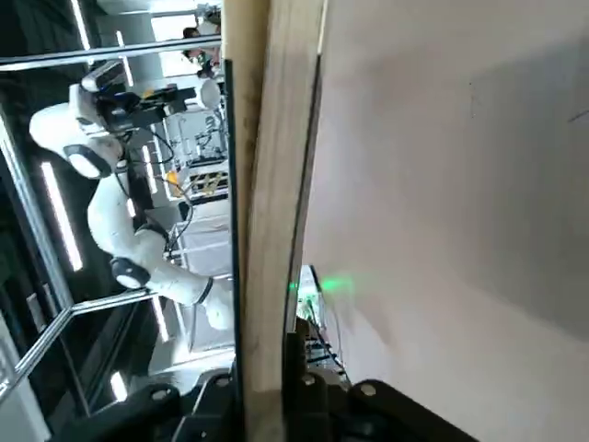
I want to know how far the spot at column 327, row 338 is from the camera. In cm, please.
131.8 centimetres

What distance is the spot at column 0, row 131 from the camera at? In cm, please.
153.1 centimetres

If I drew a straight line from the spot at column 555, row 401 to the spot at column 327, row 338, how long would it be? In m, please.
1.029 metres

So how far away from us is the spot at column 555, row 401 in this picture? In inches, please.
13.0 inches

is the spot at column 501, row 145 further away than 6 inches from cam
yes

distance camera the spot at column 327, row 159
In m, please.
0.902 metres

